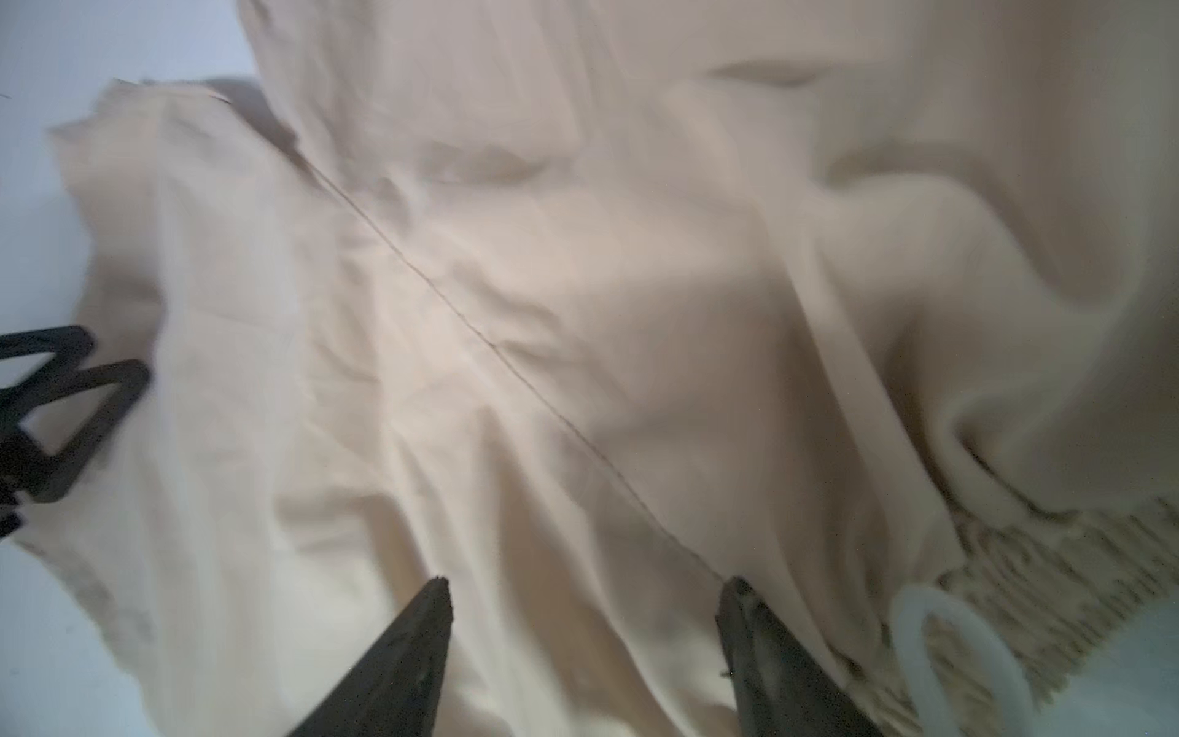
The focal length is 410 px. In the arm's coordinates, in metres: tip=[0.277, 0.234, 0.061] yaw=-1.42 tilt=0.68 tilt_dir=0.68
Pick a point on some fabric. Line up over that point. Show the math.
Fabric: pixel (632, 300)
Going straight down, the gripper lands at: (620, 557)
Offset right in the picture ≈ 0.004 m
Offset up in the picture ≈ 0.071 m
Picture right, in the arm's axes = (cos(yaw), sin(yaw)) = (cos(-1.42), sin(-1.42)) = (0.150, -0.989)
Picture up, in the arm's axes = (-sin(yaw), cos(yaw)) = (0.989, 0.150)
Move = offset right × picture right + offset up × picture up = 0.004 × (0.150, -0.989) + 0.071 × (0.989, 0.150) = (0.071, 0.007) m
Goal = tip + move = (0.277, 0.234) + (0.071, 0.007) = (0.348, 0.241) m
Length of the move = √(0.071² + 0.007²) = 0.071 m
Lined up before the move (within 0.02 m)? 0.071 ≥ 0.02, so no
